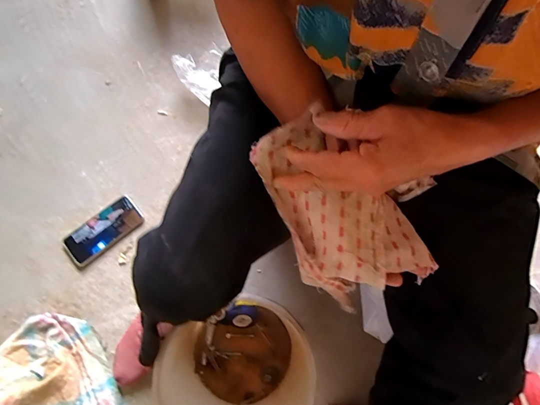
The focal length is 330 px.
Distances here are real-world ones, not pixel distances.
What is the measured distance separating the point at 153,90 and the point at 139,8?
0.816 feet

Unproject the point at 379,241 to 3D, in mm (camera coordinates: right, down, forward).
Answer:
(110, 39, 328)

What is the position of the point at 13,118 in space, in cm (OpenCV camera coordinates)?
(-60.6, -19.9, 77.0)

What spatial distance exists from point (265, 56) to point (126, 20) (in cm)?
73.5

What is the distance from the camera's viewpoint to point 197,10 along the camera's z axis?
0.83m

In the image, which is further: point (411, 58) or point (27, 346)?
point (27, 346)

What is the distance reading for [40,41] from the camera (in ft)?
2.73

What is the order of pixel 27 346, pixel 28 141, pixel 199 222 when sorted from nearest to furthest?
pixel 199 222, pixel 27 346, pixel 28 141

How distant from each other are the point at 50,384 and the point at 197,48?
0.76 meters

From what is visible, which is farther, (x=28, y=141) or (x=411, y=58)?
(x=28, y=141)

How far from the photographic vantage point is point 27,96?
0.79 meters

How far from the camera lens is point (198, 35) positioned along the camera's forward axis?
2.657ft

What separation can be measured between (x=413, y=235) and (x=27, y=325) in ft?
2.40

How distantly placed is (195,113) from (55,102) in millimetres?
343

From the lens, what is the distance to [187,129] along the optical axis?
30.27 inches

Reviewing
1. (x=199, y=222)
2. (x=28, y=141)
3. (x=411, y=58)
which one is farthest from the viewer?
(x=28, y=141)

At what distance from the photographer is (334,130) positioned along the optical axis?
25.8 centimetres

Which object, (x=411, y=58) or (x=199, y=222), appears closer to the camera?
(x=411, y=58)

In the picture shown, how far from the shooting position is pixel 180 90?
2.568 ft

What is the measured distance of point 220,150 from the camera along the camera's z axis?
0.33m

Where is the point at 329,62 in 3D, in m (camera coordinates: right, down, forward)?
(0.049, -0.116, 0.271)

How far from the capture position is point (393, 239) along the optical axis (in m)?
0.34

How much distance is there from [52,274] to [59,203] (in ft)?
0.50
